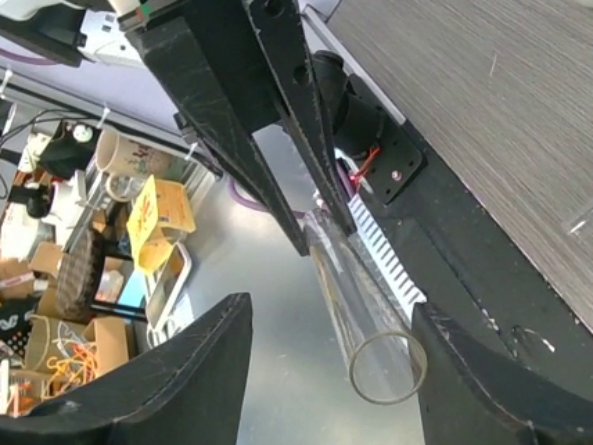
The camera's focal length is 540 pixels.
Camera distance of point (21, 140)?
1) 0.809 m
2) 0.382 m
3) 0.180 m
1
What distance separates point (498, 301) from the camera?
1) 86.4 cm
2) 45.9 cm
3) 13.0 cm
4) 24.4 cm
2
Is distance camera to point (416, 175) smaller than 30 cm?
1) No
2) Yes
1
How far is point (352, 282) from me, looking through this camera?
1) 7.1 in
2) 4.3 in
1
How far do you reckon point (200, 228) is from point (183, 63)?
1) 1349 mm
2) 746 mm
2
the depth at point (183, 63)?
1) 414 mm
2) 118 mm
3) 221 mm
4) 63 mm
3
